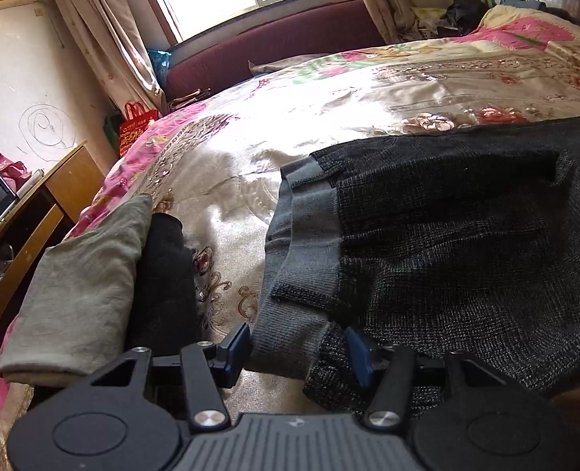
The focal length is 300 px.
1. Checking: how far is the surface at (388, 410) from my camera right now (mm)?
58 mm.
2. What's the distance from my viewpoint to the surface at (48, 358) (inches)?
6.7 in.
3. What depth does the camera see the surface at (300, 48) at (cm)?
178.7 cm.
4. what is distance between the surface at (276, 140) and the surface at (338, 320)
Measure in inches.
13.9 in.
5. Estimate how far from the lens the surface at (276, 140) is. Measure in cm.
44.7 cm.
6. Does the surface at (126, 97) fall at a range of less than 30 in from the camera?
No.
